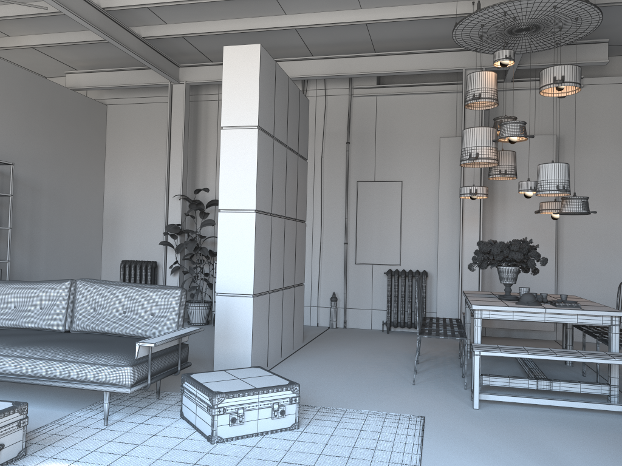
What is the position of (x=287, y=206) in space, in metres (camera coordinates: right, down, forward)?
(-0.27, -0.31, 6.30)

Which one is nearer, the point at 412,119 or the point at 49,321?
the point at 49,321

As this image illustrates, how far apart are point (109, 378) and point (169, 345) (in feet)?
1.89

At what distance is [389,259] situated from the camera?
8487mm

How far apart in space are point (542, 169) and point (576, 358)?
184cm

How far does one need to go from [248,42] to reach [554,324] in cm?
618

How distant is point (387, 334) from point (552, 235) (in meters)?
2.80

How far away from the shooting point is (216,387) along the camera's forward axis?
11.8ft

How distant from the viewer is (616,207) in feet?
25.5

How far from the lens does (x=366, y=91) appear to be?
864cm

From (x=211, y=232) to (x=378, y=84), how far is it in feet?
12.2

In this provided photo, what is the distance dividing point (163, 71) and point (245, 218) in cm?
405

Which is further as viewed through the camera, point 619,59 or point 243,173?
point 619,59

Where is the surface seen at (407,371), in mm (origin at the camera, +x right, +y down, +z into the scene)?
(1014, 1447, 5640)

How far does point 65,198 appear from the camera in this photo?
8725 millimetres

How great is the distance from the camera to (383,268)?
8.51 metres

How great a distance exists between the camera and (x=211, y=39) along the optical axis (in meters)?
7.99

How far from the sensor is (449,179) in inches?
321

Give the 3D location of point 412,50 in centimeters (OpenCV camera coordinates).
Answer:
(154, -280, 822)

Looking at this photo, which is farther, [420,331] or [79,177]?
[79,177]

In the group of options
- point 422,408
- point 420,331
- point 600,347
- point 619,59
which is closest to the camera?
point 422,408

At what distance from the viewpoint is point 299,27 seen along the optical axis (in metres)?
7.12

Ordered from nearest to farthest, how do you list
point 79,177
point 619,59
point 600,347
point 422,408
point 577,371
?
1. point 422,408
2. point 577,371
3. point 600,347
4. point 619,59
5. point 79,177
